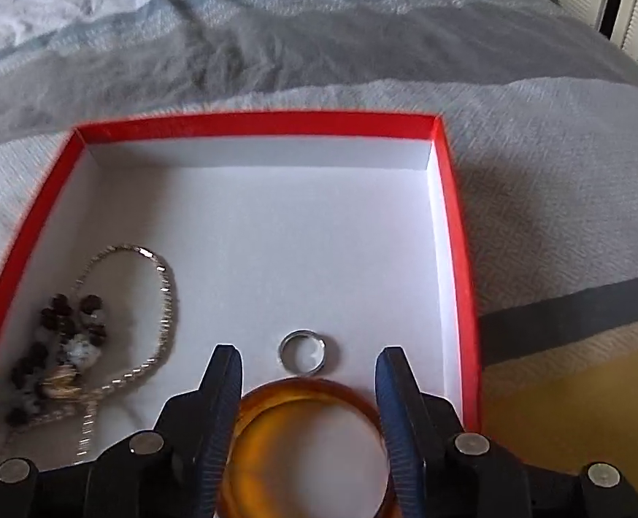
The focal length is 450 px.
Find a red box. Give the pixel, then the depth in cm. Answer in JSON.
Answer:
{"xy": [255, 124], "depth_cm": 22.2}

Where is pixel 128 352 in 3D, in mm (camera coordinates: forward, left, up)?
(187, 85, -42)

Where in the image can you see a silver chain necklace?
(163, 287)

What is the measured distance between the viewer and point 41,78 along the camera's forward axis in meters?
0.351

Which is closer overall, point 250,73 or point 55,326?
point 55,326

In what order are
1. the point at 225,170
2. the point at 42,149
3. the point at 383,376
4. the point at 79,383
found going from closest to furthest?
1. the point at 383,376
2. the point at 79,383
3. the point at 225,170
4. the point at 42,149

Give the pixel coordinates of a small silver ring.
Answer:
(302, 352)

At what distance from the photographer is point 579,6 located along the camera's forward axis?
3.501ft

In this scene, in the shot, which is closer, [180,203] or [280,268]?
[280,268]

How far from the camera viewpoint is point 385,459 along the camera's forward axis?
6.32 inches

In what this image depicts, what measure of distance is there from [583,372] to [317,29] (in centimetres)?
33.3

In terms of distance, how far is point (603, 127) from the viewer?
0.263 m

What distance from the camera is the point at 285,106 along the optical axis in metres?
0.276

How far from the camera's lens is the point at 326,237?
21.7 cm

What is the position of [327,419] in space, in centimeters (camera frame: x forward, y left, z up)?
(17.0, -0.4, -6.3)

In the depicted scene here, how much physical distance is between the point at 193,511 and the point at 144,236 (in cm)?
18.0

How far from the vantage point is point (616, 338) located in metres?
0.172

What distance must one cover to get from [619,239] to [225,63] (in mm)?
298

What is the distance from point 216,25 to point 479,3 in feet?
0.892

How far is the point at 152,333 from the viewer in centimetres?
19.3
